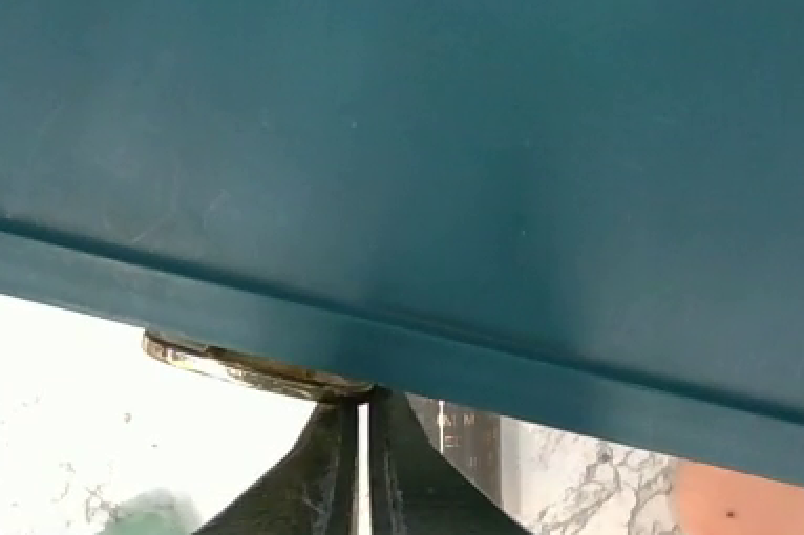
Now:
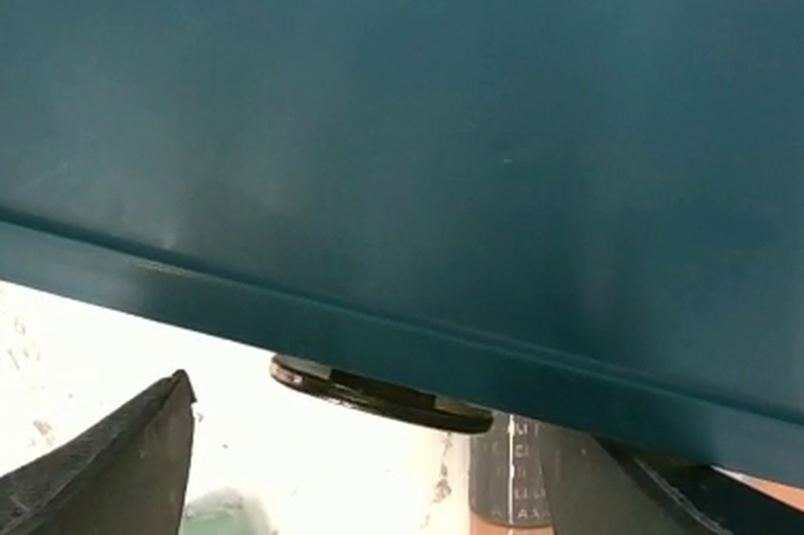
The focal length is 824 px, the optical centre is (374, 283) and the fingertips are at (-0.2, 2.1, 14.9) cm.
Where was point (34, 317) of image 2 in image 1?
out of view
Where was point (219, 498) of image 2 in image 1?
[149, 499]
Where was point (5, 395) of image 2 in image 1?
out of view
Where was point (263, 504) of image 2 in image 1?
[194, 503]
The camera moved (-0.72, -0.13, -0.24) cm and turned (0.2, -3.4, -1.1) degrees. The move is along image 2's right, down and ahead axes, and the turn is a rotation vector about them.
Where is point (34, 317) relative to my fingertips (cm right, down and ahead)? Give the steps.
In image 1: out of view, so can't triangulate
Estimated depth: about 28.0 cm
Right of the camera = (x - centre x) * depth / focal length = (34 - 374) * 28.0 / 824 = -11.6 cm
Down from the camera = (y - centre y) * depth / focal length = (317 - 283) * 28.0 / 824 = 1.2 cm
From the fingertips = (right, down, depth) - fingertips = (-11.6, 1.2, 28.0) - (-0.2, 2.1, 14.9) = (-11.4, -0.9, 13.1) cm
Between the fingers? no
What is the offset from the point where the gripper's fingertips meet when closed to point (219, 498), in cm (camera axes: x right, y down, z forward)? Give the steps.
In image 1: (149, 499)
Lens distortion: small
Without the rotation = (149, 499) rotated by (-0.2, 3.4, 1.1) degrees = (197, 495)
Shift in x = 197 - 219 = -22 px
Pixels from centre = 197 - 374 = -177 px
Depth = (focal length * move right - pixels from centre * move ahead) / shift = (824 * (-0.72) - (-177) * (-0.24)) / (-22) = (-593.28 - 42.48) / (-22) = -635.76 / (-22) = 28.9 cm
Right of the camera = (x - centre x) * depth / focal length = (219 - 374) * 28.9 / 824 = -5.4 cm
Down from the camera = (y - centre y) * depth / focal length = (498 - 283) * 28.9 / 824 = 7.5 cm
From the fingertips = (right, down, depth) - fingertips = (-5.4, 7.5, 28.9) - (-0.2, 2.1, 14.9) = (-5.2, 5.4, 14.0) cm
Between the fingers? no
